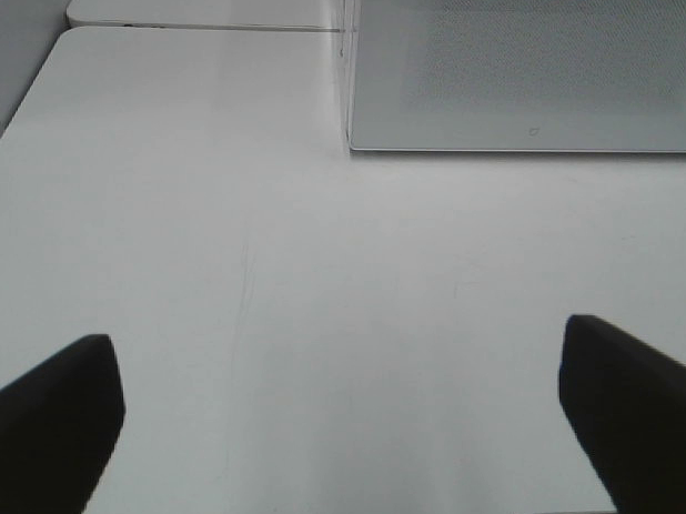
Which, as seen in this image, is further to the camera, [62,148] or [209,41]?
[209,41]

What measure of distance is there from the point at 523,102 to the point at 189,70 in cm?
37.8

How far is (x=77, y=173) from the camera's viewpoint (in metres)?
0.52

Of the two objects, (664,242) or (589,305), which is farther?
(664,242)

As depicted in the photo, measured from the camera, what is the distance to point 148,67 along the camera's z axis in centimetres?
63.7

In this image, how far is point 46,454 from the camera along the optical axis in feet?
0.31

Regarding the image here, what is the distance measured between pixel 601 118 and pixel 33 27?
2.095ft

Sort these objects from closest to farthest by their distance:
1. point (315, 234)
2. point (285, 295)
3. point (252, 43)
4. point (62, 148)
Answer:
point (285, 295) < point (315, 234) < point (62, 148) < point (252, 43)

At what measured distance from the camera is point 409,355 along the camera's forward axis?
15.89 inches

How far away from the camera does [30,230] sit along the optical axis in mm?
471

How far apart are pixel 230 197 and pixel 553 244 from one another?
290 millimetres

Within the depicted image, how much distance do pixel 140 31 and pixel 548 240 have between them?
554 millimetres

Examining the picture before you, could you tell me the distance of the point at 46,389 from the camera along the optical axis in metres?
0.10

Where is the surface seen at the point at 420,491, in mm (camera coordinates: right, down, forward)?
(47, 143, 345)

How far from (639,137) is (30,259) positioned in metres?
0.56

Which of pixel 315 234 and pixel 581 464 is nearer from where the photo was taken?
pixel 581 464

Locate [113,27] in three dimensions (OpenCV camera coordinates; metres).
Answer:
(-0.293, -0.294, 0.694)

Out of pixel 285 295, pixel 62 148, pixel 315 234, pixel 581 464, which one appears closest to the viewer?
pixel 581 464

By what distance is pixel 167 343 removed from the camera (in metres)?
0.41

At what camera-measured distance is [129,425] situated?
36.7 centimetres

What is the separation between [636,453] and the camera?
98 millimetres

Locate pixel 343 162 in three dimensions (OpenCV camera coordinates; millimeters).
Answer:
(1, -93, 537)

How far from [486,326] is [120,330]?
27.4 cm
